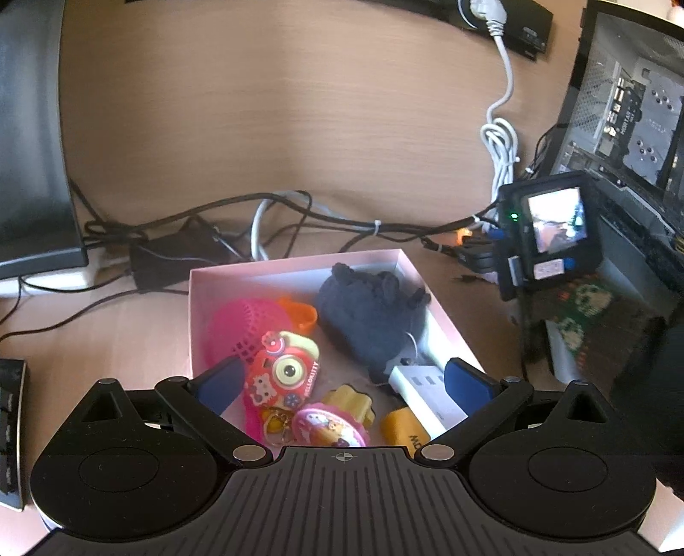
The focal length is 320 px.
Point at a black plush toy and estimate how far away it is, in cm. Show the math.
Pixel: (367, 315)
Opposite edges: (325, 281), (407, 341)
Span in pixels = √((407 - 325)² + (341 - 281)²) = 102 px
Real span ≈ 8.4 cm
Depth = focal length × real span / span in pixels = 320 × 8.4 / 102 = 26.4 cm
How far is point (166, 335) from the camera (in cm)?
27.1
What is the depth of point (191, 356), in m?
0.18
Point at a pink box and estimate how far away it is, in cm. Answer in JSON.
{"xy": [298, 279], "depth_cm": 27.9}
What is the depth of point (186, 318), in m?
0.29
